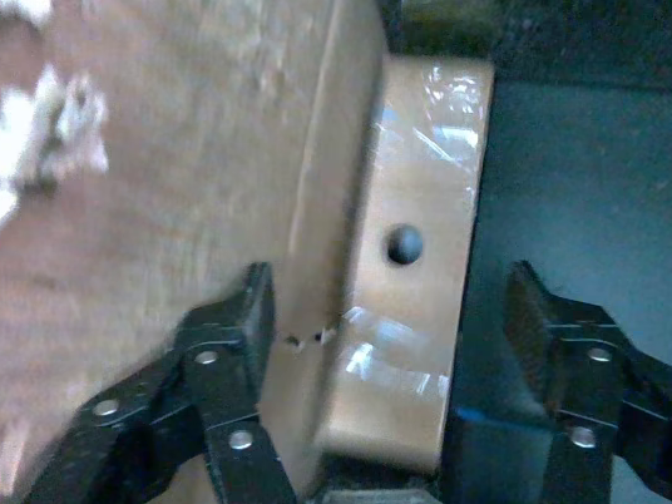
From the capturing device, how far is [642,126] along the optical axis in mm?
269

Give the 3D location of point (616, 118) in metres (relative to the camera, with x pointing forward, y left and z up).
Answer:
(0.272, -0.142, 0.067)

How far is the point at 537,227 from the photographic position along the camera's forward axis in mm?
273

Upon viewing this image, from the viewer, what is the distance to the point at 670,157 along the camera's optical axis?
0.866 feet

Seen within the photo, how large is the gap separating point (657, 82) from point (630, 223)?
70 mm

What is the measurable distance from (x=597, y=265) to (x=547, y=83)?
0.097 metres

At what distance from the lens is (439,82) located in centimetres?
27.0

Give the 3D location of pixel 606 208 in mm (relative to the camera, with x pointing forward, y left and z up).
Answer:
(267, -135, 21)

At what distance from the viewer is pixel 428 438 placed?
0.247 m

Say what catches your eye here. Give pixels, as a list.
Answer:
- box (408, 299)

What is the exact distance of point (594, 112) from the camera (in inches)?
10.80

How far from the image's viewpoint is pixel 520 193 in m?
0.277

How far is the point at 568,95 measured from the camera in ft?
0.912
